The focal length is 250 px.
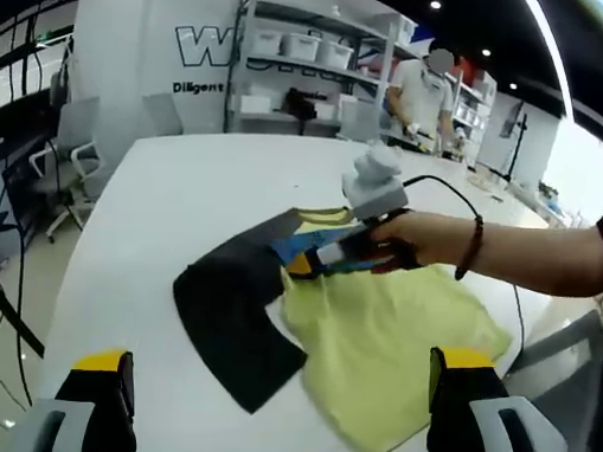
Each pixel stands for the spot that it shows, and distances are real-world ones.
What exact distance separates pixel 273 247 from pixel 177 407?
26.8 centimetres

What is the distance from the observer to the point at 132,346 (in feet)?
0.699

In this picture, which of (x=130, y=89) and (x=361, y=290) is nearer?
(x=361, y=290)

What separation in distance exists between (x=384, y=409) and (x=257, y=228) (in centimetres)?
34.7

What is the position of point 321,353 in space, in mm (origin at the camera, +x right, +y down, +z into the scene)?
(25, 144, 259)

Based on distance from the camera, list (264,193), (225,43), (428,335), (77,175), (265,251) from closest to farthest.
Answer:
1. (428,335)
2. (265,251)
3. (264,193)
4. (77,175)
5. (225,43)

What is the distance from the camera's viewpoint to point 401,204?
263 mm

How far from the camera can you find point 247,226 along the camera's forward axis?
0.453m

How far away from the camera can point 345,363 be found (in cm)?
25.2

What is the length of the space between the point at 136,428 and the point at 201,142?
973 mm

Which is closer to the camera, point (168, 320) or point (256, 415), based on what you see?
point (256, 415)

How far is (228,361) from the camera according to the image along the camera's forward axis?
8.94 inches

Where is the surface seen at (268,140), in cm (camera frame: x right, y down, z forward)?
(-14.1, -38.0, 105.6)

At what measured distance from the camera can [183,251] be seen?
0.365 meters

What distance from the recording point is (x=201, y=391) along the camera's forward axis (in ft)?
0.644

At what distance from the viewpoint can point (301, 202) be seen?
0.572 meters

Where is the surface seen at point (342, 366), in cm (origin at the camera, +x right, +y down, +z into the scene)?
(4.9, 15.7, 24.9)

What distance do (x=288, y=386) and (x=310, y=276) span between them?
156 mm

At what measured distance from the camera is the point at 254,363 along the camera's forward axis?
0.765 feet

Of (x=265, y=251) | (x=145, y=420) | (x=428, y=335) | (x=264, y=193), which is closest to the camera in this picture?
(x=145, y=420)

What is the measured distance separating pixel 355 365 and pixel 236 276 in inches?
7.51

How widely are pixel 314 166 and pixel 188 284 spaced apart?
0.630 meters

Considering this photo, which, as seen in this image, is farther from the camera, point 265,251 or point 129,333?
point 265,251
